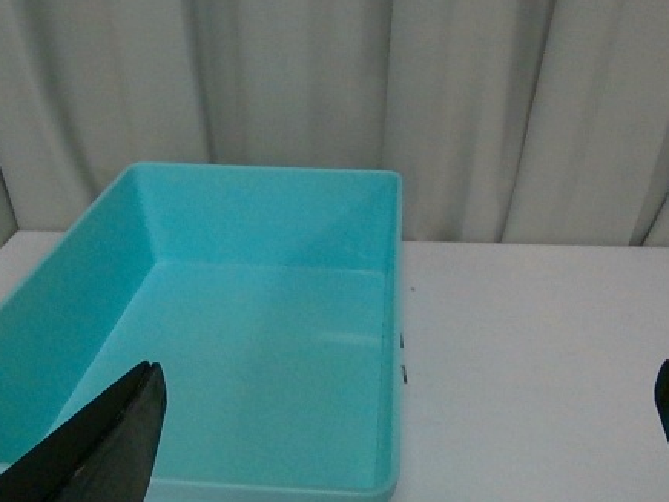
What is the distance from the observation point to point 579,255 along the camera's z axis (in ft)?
1.996

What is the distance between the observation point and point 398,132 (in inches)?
21.72

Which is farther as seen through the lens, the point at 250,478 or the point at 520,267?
the point at 520,267

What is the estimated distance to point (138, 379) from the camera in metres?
0.093

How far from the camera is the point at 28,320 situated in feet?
1.286

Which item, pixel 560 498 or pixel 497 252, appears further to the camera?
pixel 497 252

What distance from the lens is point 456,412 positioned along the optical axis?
1.417 feet

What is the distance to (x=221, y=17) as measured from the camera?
509mm

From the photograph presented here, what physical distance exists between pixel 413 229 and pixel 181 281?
0.232 meters

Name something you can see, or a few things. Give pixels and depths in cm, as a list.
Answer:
- turquoise bin (241, 335): 49.6 cm

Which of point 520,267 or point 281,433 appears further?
point 520,267

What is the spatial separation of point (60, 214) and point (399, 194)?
0.360 m

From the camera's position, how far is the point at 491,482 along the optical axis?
0.381 meters

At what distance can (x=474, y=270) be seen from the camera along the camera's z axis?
58.4 centimetres

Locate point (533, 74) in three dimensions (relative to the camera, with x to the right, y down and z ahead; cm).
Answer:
(17.2, -15.3, 52.2)

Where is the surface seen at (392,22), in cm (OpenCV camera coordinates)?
(4.7, -18.6, 49.2)

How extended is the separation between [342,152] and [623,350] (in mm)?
296

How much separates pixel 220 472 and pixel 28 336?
0.489 feet
